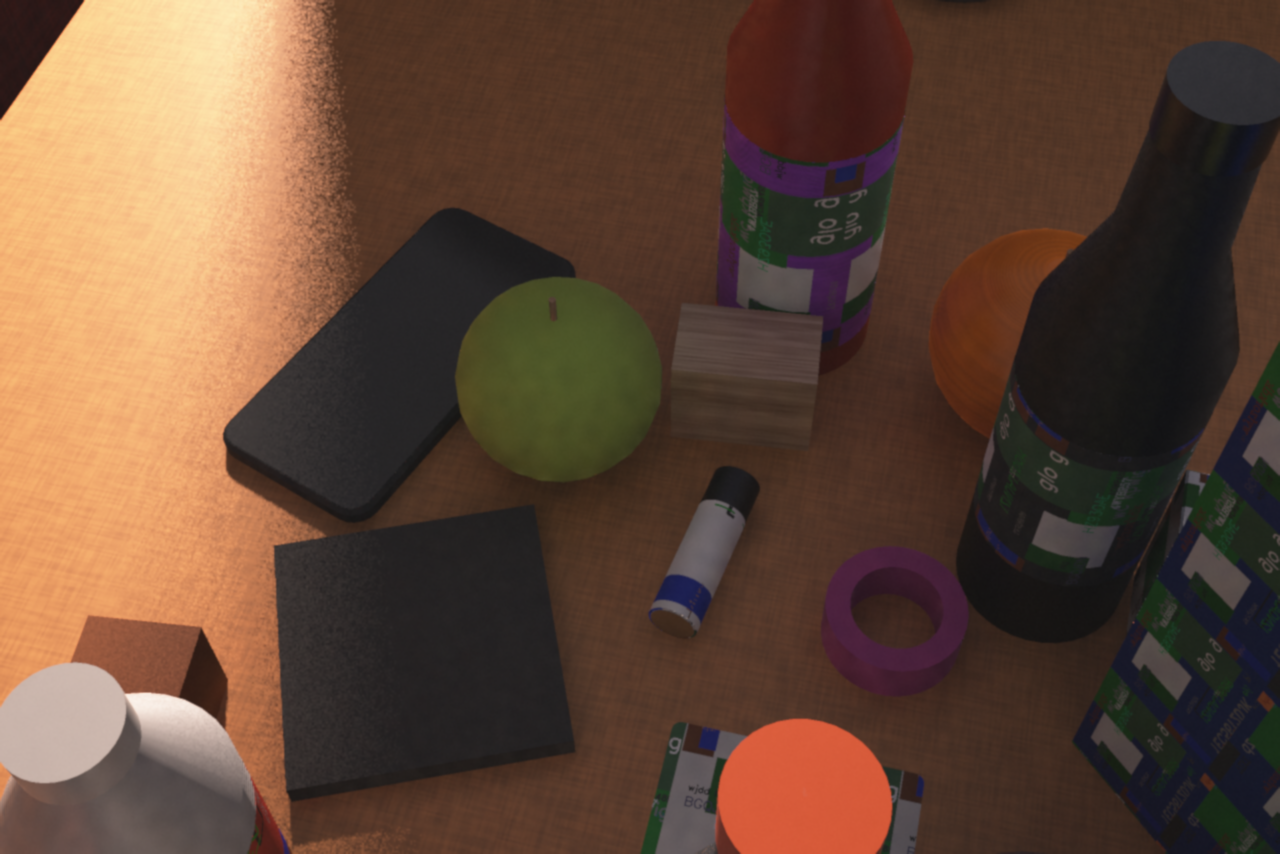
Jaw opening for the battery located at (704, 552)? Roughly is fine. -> About 18 mm
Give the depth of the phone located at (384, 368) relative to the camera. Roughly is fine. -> About 605 mm
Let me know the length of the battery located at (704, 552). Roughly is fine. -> About 67 mm
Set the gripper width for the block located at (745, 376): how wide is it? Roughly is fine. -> About 53 mm
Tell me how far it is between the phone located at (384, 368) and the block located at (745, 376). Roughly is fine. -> About 147 mm
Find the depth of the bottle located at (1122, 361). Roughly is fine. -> About 422 mm
